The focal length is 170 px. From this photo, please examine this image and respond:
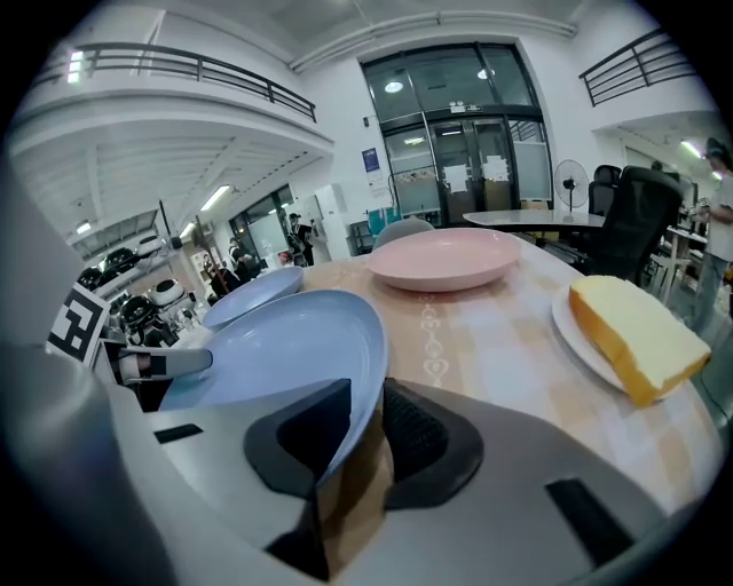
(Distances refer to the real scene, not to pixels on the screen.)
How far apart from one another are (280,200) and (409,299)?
16.873 feet

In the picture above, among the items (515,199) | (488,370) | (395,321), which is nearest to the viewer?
(488,370)

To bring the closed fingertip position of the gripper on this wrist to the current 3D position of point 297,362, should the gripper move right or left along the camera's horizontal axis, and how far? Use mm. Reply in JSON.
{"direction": "left", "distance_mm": 64}

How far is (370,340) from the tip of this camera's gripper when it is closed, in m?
0.044

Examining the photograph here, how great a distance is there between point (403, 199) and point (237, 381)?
3843 mm

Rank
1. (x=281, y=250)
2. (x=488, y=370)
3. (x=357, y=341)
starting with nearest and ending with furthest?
(x=488, y=370)
(x=357, y=341)
(x=281, y=250)

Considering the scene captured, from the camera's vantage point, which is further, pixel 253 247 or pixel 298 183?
pixel 253 247

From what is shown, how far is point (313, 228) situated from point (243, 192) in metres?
2.722

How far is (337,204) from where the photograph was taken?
3.196 meters

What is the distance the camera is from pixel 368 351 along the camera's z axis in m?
0.144

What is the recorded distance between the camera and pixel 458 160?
263.6 centimetres

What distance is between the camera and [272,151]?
2431 mm

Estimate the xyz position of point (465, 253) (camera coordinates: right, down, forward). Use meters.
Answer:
(0.171, -0.072, 0.278)

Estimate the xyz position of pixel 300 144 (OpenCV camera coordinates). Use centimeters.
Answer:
(-111.8, -248.1, 222.6)

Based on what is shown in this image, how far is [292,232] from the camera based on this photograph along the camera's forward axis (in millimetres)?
3298

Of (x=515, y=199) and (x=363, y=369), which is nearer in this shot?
(x=363, y=369)

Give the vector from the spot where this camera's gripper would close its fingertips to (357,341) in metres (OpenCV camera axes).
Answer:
(-0.002, -0.010, 0.047)

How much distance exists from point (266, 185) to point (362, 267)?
5.018 m

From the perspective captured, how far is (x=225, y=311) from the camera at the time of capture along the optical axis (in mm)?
342

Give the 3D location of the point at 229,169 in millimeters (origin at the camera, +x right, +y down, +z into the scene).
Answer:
(-2629, -2369, 2329)

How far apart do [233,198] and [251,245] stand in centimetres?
155.1

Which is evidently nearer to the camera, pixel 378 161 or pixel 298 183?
pixel 378 161

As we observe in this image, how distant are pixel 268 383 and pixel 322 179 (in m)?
4.213

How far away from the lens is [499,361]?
109 millimetres

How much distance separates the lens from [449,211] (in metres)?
3.146

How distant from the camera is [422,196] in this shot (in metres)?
3.151
